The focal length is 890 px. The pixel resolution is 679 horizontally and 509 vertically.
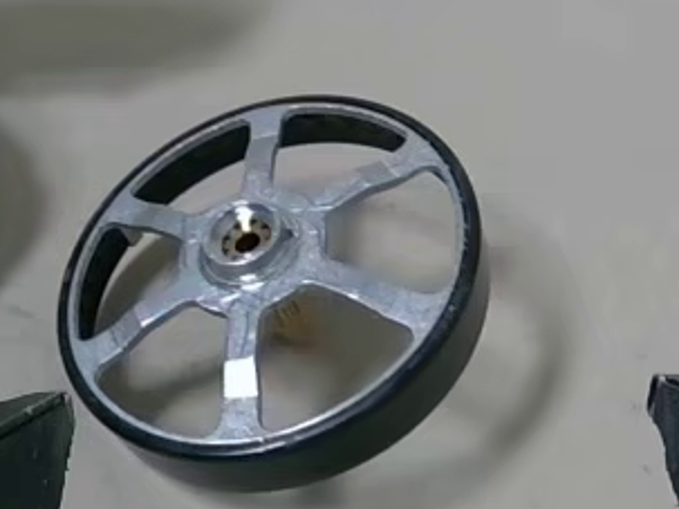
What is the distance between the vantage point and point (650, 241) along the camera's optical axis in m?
0.19

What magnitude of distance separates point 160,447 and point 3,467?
6.1 cm

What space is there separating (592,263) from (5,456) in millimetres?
138

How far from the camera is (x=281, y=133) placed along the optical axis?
183 mm

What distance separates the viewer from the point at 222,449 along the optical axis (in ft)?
0.44

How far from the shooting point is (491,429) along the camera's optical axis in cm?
16.5

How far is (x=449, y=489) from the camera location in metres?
0.16

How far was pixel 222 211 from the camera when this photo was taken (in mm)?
165

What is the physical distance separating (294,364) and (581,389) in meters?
0.06

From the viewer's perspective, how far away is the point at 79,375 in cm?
15.3

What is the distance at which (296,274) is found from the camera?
0.16 metres

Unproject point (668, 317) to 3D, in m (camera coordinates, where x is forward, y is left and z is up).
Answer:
(0.179, -0.065, -0.013)

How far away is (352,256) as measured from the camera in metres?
0.19

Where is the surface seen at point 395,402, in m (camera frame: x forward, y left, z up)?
(0.141, -0.009, -0.024)

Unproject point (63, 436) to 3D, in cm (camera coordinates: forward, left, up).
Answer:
(9.8, 3.2, -2.1)
